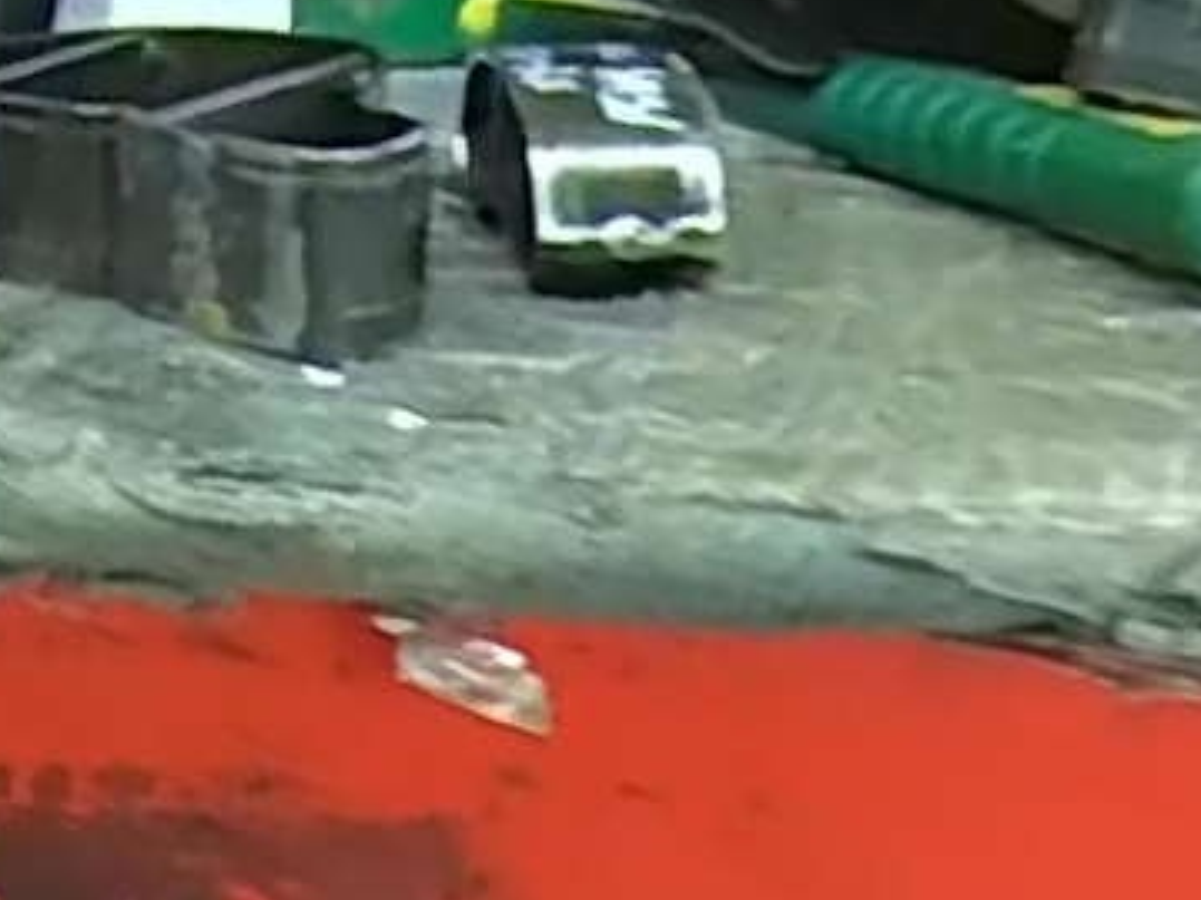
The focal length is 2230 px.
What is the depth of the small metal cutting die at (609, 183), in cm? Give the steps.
Edges: (463, 167), (725, 167)
Real size ≈ 4.5 cm
Size in pixels = 725 - 463 = 262 px
Distance from the camera = focal length × real size / size in pixels = 2230 × 4.5 / 262 = 38.3 cm
